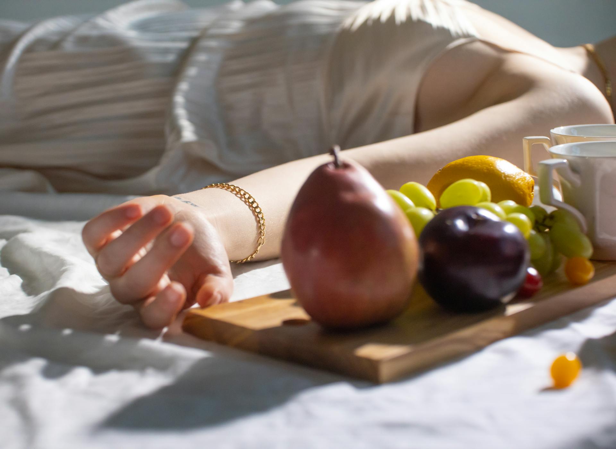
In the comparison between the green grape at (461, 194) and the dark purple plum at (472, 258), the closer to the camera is the dark purple plum.
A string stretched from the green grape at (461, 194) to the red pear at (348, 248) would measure 5 in.
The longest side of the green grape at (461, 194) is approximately 1 in.
